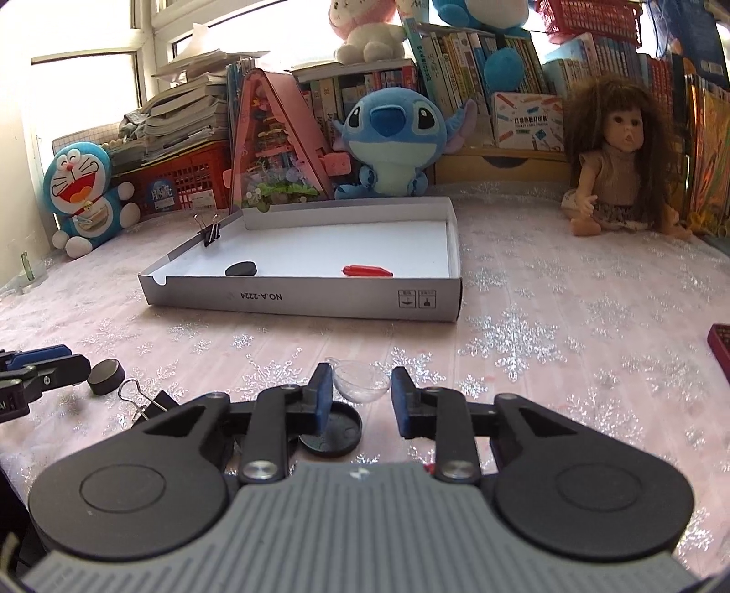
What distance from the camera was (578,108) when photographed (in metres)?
0.35

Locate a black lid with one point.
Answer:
[336, 434]

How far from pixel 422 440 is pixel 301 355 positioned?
104mm

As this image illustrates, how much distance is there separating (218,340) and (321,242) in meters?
0.20

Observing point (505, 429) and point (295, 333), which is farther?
point (295, 333)

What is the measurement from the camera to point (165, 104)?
530mm

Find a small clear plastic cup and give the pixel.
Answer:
(361, 388)

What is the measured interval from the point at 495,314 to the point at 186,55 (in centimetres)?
74.0

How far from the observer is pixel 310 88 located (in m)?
0.54

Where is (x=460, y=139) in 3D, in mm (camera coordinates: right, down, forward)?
(152, -230, 468)

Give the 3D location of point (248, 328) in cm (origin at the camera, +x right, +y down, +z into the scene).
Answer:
(-8.9, 3.0, 25.9)

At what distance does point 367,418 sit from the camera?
17.6 centimetres

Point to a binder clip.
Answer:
(211, 233)

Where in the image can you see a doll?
[621, 160]

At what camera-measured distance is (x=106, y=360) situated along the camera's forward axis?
0.22 metres

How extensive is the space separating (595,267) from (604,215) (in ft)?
0.55

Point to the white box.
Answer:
(301,306)

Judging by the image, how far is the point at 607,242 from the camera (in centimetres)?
34.2

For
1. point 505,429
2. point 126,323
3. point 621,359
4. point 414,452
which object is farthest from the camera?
point 126,323

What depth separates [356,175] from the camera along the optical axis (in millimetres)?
504

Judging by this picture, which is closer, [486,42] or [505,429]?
[505,429]

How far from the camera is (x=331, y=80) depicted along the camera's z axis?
52.7 centimetres

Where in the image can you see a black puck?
[241,269]
